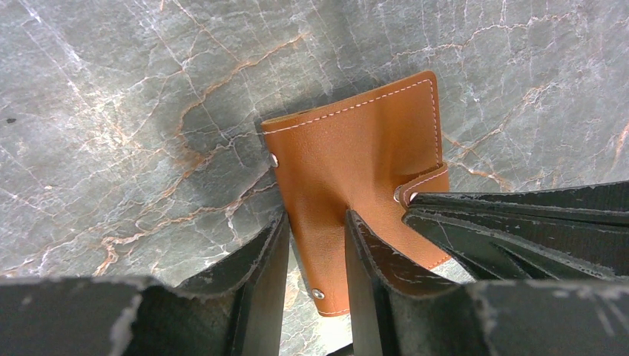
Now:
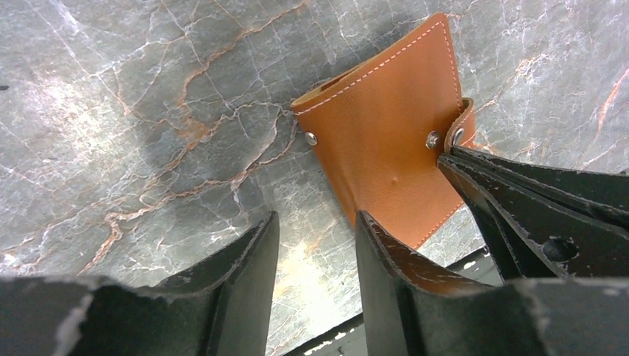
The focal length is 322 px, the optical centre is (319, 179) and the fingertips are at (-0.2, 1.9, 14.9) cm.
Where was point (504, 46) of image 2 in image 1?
[509, 75]
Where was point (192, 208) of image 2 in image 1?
[187, 234]
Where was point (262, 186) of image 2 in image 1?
[257, 213]
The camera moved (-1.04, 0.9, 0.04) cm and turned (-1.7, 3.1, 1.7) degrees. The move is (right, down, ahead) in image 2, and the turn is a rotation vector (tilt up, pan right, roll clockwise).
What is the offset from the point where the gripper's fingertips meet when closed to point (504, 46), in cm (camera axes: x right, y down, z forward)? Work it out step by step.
Match in image 1: (509, 75)
Lens distortion: small
Without the rotation = (509, 75) rotated by (1.7, -3.1, -1.7) degrees = (485, 62)
Disparity in x = 485 − 504 = -19 px
Pixels from centre = 485 − 319 = 166 px
Depth = (focal length × move right − pixels from centre × move ahead) / disparity = (322 × (-1.04) − 166 × 0.04) / (-19) = (-334.88 − 6.64) / (-19) = -341.52 / (-19) = 18.0 cm
Right of the camera ≈ 10.5 cm
Down from the camera ≈ -7.5 cm
Offset = (right, down, depth) − fingertips = (10.5, -7.5, 18.0) − (-0.2, 1.9, 14.9) = (10.7, -9.4, 3.1) cm
Would closing now pinch that exact spot? no
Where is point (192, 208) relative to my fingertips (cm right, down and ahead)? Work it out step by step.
Match in image 1: (187, 234)
Lens distortion: small
Without the rotation = (187, 234) rotated by (1.7, -3.1, -1.7) degrees = (168, 230)
Disparity in x = 168 − 192 = -24 px
Pixels from centre = 168 − 319 = -151 px
Depth = (focal length × move right − pixels from centre × move ahead) / disparity = (322 × (-1.04) − (-151) × 0.04) / (-24) = (-334.88 − (-6.04)) / (-24) = -328.84 / (-24) = 13.7 cm
Right of the camera = (x − centre x) × depth / focal length = (192 − 319) × 13.7 / 322 = -5.4 cm
Down from the camera = (y − centre y) × depth / focal length = (208 − 179) × 13.7 / 322 = 1.2 cm
Offset = (right, down, depth) − fingertips = (-5.4, 1.2, 13.7) − (-0.2, 1.9, 14.9) = (-5.2, -0.7, -1.2) cm
Would closing now pinch that exact spot? no
